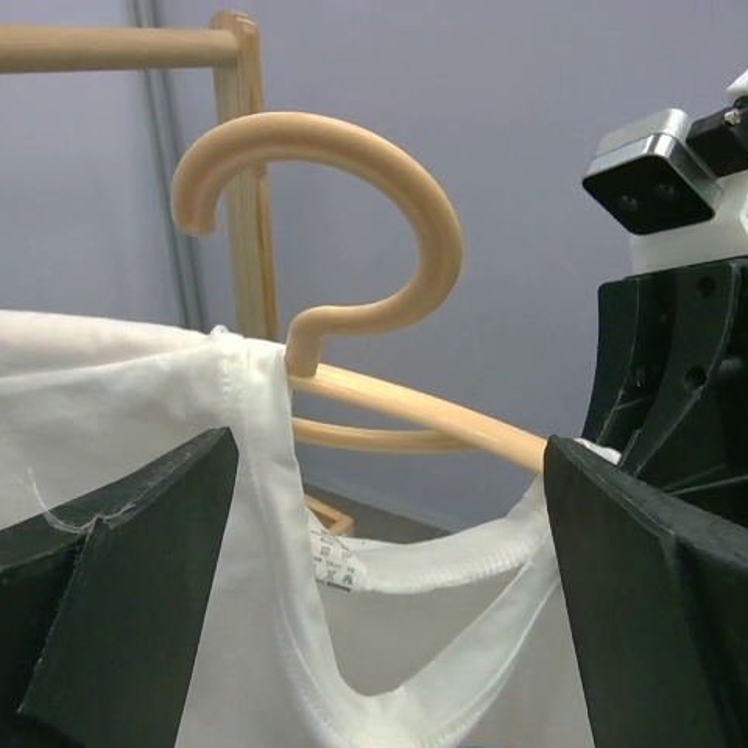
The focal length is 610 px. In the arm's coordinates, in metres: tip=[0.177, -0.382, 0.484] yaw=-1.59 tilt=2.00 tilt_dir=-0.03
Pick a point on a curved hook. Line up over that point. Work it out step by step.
Curved hook: pixel (246, 141)
Spot straight below the gripper: (391, 710)
Error right in the picture ≈ -0.026 m
Error up in the picture ≈ -0.004 m
Picture right, in the arm's axes = (cos(yaw), sin(yaw)) = (cos(-1.59), sin(-1.59)) = (-0.019, -1.000)
Picture up, in the arm's axes = (-sin(yaw), cos(yaw)) = (1.000, -0.019)
Move = error right × picture right + error up × picture up = -0.026 × (-0.019, -1.000) + (-0.004) × (1.000, -0.019) = (-0.004, 0.026) m
New position = tip + move = (0.177, -0.382) + (-0.004, 0.026) = (0.173, -0.356) m
Distance to move = √((-0.004)² + 0.026²) = 0.026 m
Lined up before the move (within 0.02 m)? 0.026 ≥ 0.02, so no
